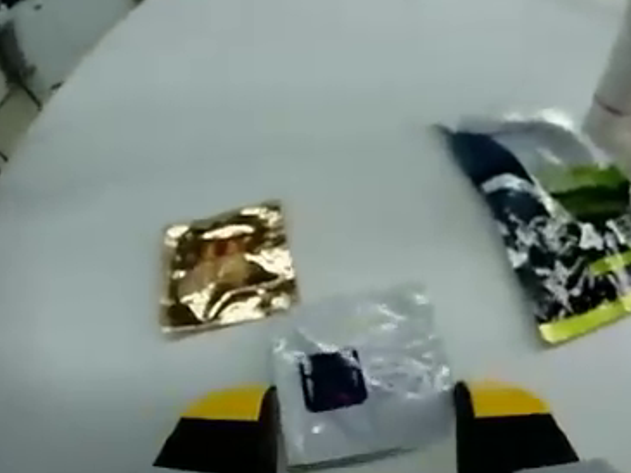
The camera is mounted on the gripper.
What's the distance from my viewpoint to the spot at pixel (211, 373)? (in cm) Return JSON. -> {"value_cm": 13.6}
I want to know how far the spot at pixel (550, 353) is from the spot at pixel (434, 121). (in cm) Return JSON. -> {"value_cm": 15.9}
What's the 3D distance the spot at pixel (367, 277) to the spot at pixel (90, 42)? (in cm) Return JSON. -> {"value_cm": 262.7}
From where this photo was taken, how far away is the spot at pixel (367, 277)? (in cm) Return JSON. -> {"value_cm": 15.7}
